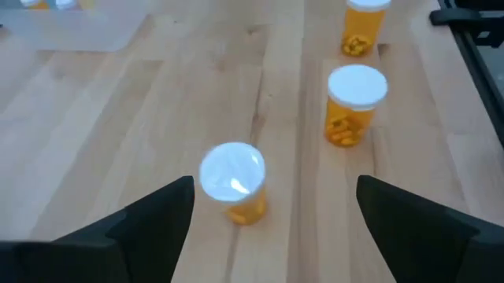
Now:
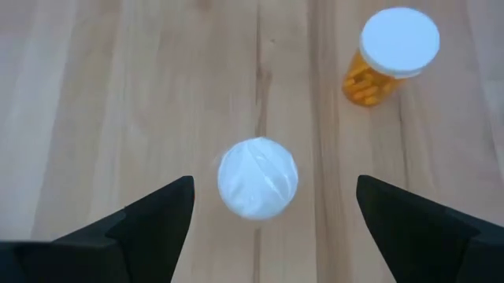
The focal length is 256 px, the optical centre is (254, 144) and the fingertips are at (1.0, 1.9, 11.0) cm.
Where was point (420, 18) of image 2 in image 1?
[372, 71]
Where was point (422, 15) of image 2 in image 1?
[374, 69]
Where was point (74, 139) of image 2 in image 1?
[95, 155]
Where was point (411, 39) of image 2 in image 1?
[365, 84]
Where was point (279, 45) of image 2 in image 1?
[275, 99]
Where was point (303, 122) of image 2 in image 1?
[288, 156]
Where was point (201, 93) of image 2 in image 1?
[206, 127]
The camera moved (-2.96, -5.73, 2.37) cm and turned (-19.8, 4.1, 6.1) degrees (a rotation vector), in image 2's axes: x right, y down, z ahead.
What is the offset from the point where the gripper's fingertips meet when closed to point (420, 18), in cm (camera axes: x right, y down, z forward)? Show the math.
Match in image 1: (372, 71)
Lens distortion: small
With the camera's turn undone = (372, 71) rotated by (19.8, -4.1, -6.1) degrees = (355, -50)
Parallax in y = -50 - 18 = -68 px
Pixels from centre = -50 - 144 = -194 px
Depth = (focal length * move down - pixels from centre * move ahead) / parallax = (256 * (-5.73) - (-194) * 2.37) / (-68) = (-1466.88 - (-459.78)) / (-68) = -1007.1 / (-68) = 14.8 cm
Right of the camera ≈ 9.8 cm
Down from the camera ≈ -7.4 cm
Offset = (right, down, depth) - fingertips = (9.8, -7.4, 14.8) - (1.0, 1.9, 11.0) = (8.8, -9.3, 3.8) cm
If I closed now, would that point be between the fingertips? no
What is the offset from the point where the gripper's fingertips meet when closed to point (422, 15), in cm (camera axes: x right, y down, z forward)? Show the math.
Match in image 1: (374, 69)
Lens distortion: small
With the camera's turn undone = (374, 69) rotated by (19.8, -4.1, -6.1) degrees = (358, -53)
Parallax in y = -53 - 15 = -68 px
Pixels from centre = -53 - 144 = -197 px
Depth = (focal length * move down - pixels from centre * move ahead) / parallax = (256 * (-5.73) - (-197) * 2.37) / (-68) = (-1466.88 - (-466.89)) / (-68) = -999.99 / (-68) = 14.7 cm
Right of the camera ≈ 9.8 cm
Down from the camera ≈ -7.5 cm
Offset = (right, down, depth) - fingertips = (9.8, -7.5, 14.7) - (1.0, 1.9, 11.0) = (8.8, -9.4, 3.7) cm
If I closed now, would that point be between the fingertips? no
